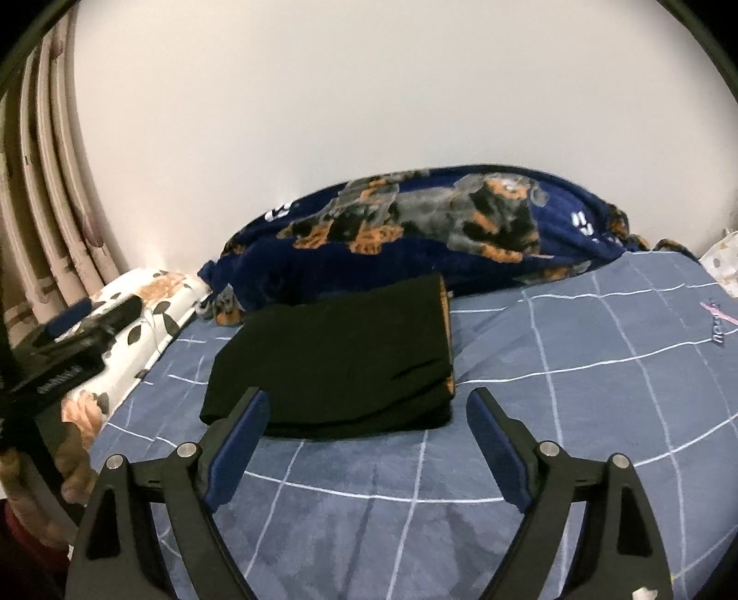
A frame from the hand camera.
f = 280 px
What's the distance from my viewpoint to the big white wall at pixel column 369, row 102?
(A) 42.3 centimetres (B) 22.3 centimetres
(A)
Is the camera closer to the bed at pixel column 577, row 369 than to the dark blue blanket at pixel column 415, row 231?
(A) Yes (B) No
(A)
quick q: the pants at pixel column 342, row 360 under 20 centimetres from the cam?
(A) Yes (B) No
(B)
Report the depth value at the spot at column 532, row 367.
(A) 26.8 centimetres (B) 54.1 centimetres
(A)
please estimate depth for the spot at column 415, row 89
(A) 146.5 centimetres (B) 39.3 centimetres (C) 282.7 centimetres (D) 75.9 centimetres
(B)
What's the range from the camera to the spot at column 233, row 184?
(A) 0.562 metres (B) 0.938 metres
(A)
